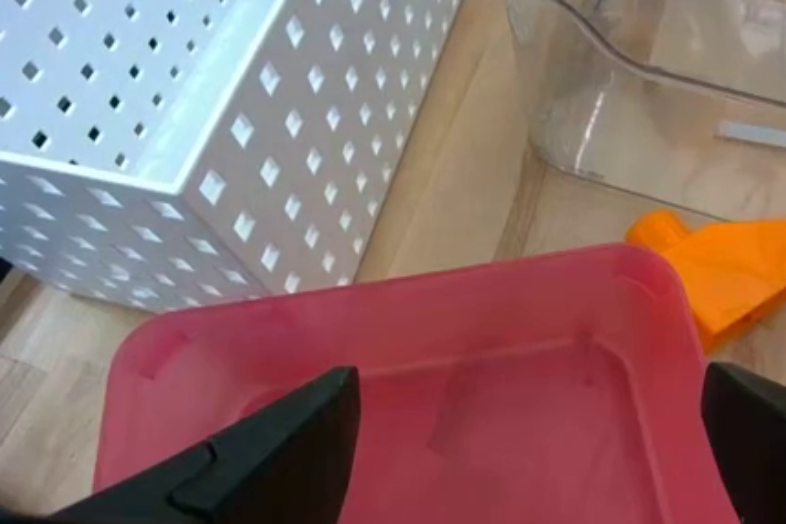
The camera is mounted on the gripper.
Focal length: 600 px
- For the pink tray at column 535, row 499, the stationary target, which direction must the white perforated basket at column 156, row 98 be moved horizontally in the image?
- right
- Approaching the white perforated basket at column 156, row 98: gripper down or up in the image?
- up
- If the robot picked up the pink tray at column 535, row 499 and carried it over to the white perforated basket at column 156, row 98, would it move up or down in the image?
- up
